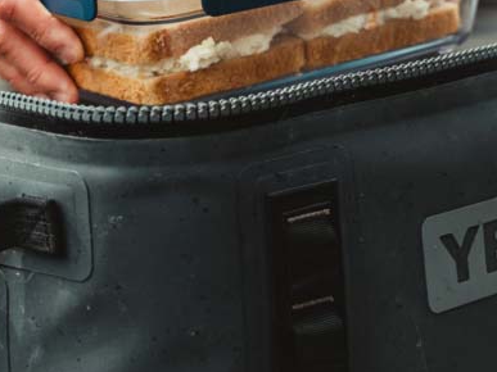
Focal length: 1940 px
The range from the camera to the bread slice located at (x=194, y=81) is 85 centimetres.
Looking through the camera, the glass food storage container located at (x=266, y=5) is about 85 centimetres away.
